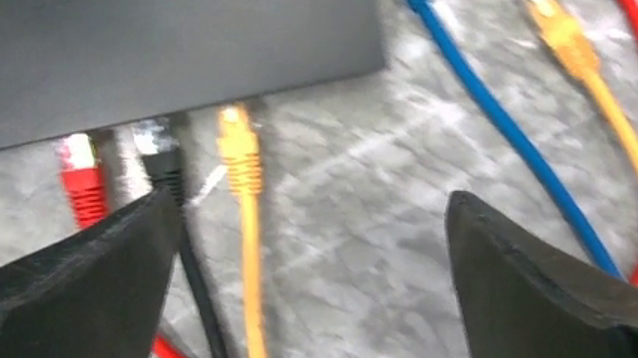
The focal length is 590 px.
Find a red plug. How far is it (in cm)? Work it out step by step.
Location: (82, 176)
Endpoints: (64, 186), (102, 173)
Size in pixels = sqrt((102 - 64)^2 + (186 - 173)^2) = 40 px
Actual size ≈ 1.4 cm
Distance from the camera = focal length * actual size / size in pixels = 590 * 1.4 / 40 = 20.6 cm
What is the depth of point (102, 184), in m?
0.213
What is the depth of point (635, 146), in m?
0.223
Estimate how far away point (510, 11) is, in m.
0.229
